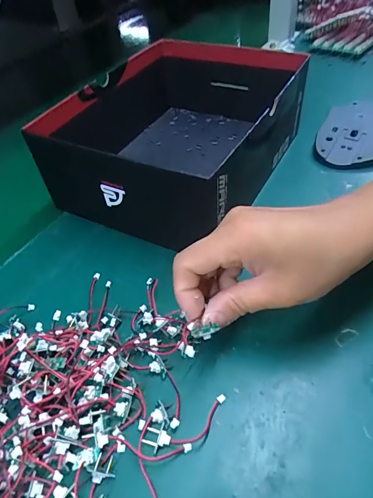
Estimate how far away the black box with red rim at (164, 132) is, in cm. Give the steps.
Edge pixels: (61, 210), (307, 54)
Real span ≈ 30.4 cm
Span in the image = √((307 - 61)² + (210 - 54)²) = 291 px
Focal length ≈ 360 px
Depth = focal length × real span / span in the image = 360 × 30.4 / 291 = 37.6 cm
